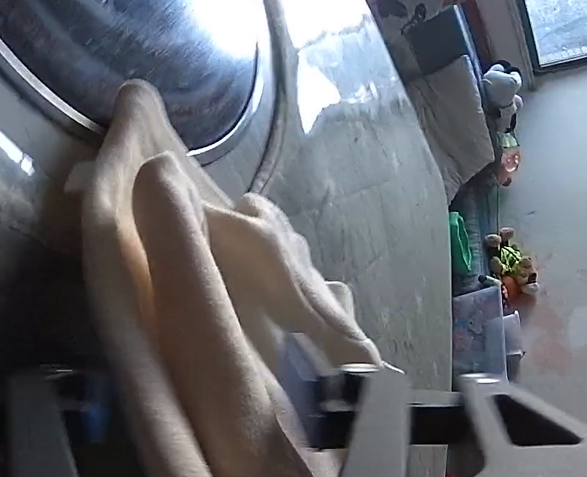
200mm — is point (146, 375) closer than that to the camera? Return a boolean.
True

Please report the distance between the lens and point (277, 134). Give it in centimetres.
31cm.

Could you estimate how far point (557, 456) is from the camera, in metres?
0.07m.

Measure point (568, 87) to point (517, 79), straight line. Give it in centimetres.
88cm.

